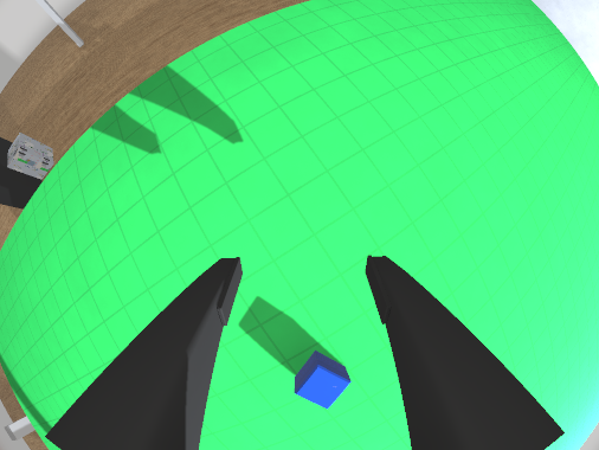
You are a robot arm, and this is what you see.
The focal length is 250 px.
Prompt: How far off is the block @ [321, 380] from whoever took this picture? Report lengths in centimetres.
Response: 14.5 centimetres.

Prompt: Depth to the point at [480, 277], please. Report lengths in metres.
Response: That's 0.181 metres.

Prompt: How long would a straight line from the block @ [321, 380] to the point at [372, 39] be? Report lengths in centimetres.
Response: They're about 32.6 centimetres apart.

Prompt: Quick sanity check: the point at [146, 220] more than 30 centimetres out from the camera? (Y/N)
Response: N.

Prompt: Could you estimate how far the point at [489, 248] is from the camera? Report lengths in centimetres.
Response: Close to 18.4 centimetres.

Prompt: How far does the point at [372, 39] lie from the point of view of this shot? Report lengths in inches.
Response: About 8.3 inches.

